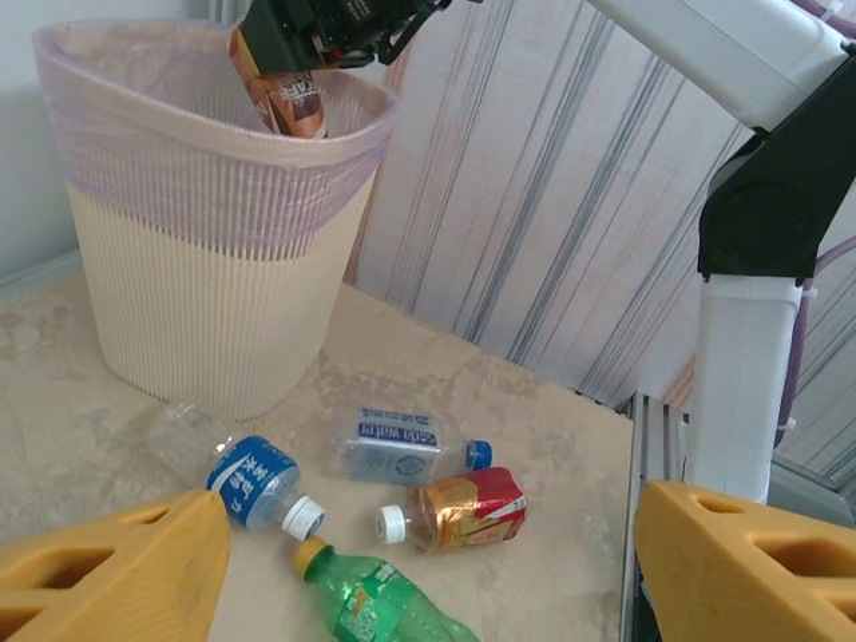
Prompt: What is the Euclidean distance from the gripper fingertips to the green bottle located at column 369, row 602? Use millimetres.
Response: approximately 314 mm

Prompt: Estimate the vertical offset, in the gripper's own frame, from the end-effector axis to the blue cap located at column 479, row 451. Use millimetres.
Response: down 277 mm

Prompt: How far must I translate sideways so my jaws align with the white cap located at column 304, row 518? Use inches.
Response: left 3.8 in

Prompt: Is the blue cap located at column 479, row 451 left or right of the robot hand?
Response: right

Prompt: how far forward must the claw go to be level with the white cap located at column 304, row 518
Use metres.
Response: approximately 0.229 m

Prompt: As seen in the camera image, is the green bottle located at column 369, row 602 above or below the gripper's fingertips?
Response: below

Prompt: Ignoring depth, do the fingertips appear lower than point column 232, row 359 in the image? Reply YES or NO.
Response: YES

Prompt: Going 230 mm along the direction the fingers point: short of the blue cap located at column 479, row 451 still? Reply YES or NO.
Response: YES

